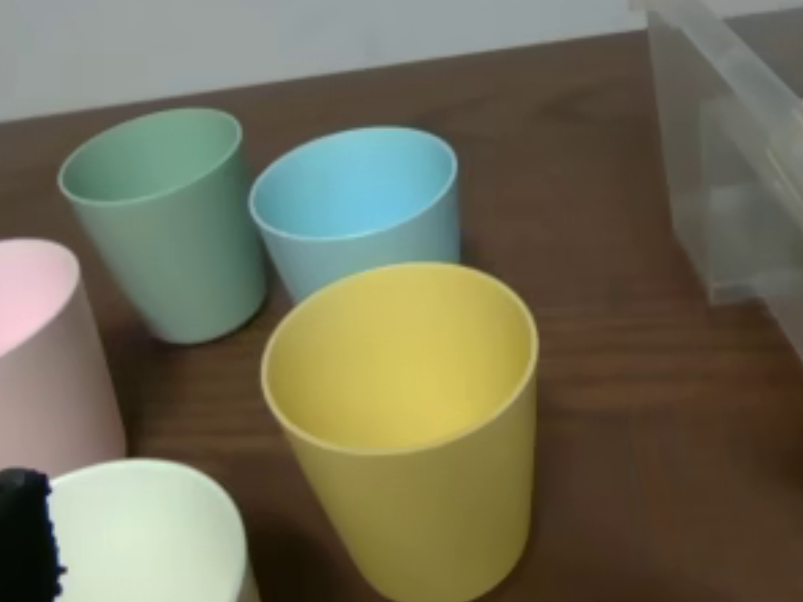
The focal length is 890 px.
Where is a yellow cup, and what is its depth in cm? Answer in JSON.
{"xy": [401, 358], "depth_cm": 28.5}
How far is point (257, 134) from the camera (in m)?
0.549
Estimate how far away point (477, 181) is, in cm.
46.9
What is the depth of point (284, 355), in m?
0.254
